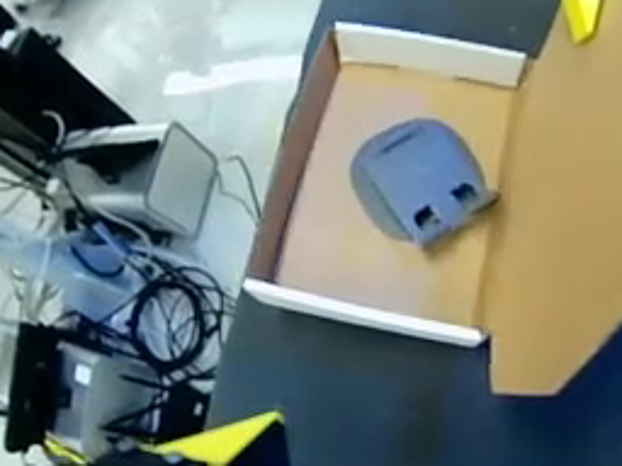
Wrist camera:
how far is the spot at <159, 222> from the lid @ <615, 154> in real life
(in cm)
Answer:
Approximately 113.1cm
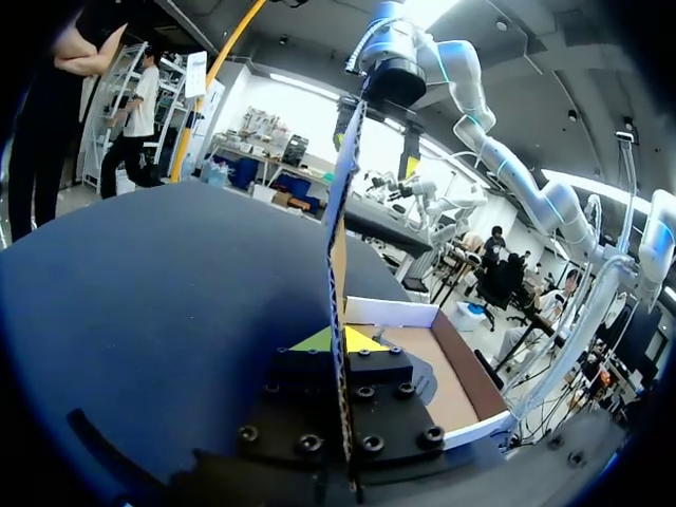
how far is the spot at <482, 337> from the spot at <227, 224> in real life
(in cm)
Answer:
Approximately 295.4cm
